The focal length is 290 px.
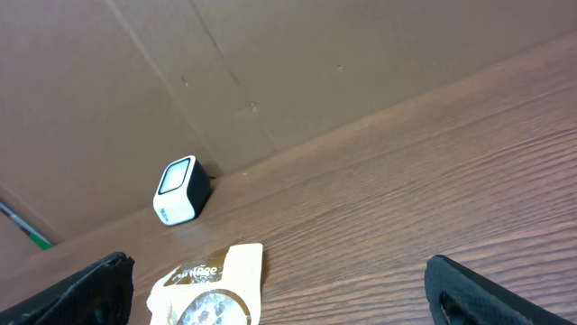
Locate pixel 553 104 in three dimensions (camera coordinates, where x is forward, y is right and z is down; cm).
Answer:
(37.1, 34.2, -7.3)

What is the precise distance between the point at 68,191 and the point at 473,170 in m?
0.940

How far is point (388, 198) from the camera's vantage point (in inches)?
14.59

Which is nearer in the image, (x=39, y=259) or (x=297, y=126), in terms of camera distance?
(x=297, y=126)

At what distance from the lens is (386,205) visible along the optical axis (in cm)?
36.1

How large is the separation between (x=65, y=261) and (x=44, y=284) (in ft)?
0.241

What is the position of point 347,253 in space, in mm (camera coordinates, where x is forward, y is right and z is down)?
(328, 69, 103)

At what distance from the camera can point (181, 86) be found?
604 millimetres

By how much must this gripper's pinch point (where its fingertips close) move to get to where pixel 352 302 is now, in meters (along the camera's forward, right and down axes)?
(0.181, 0.064, 0.099)

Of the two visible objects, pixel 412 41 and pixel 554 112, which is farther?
pixel 412 41

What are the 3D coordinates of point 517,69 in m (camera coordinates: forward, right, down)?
(0.477, 0.383, -0.152)

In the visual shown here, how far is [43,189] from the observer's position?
801mm

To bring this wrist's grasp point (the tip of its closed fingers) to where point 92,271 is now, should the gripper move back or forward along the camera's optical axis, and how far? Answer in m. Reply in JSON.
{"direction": "back", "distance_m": 0.018}

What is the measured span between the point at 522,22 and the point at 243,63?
48.6 centimetres

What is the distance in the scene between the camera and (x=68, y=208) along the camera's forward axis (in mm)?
829

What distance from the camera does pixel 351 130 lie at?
579 millimetres

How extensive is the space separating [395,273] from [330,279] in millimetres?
67

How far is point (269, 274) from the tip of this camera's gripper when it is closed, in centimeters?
28.4

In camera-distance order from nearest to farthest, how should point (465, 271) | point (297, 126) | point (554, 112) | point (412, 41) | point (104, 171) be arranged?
1. point (465, 271)
2. point (554, 112)
3. point (412, 41)
4. point (297, 126)
5. point (104, 171)

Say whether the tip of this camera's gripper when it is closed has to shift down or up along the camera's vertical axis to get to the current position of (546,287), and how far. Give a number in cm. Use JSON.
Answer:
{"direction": "down", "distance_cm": 5.8}

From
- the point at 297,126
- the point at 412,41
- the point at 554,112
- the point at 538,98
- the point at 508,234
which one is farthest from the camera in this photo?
the point at 297,126

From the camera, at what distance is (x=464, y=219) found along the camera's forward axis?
0.959 ft

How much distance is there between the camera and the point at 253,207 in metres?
0.511

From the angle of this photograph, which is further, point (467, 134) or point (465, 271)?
point (467, 134)

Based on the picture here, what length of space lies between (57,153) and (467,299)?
0.906 m

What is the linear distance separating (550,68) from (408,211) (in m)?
0.338

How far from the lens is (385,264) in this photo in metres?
0.294
